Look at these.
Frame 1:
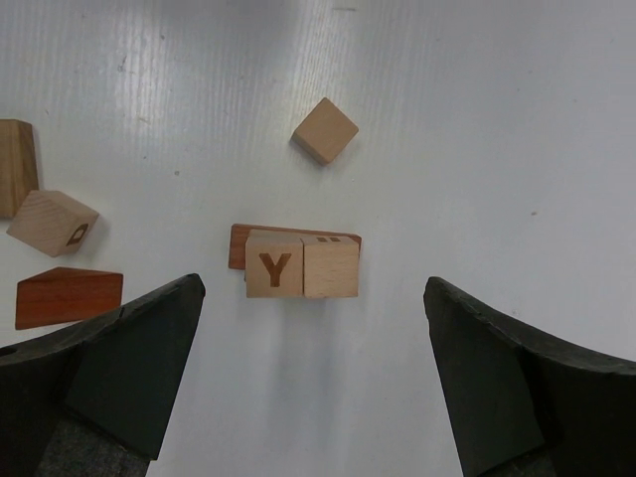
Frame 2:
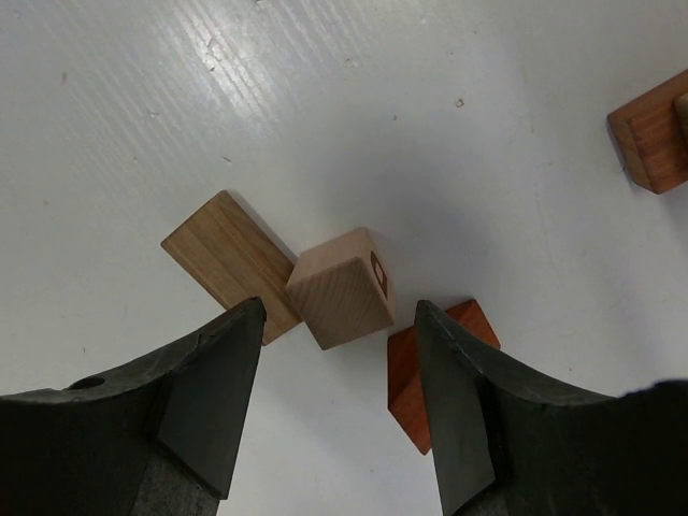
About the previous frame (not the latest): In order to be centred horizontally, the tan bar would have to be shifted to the right.
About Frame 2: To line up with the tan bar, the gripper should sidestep left.
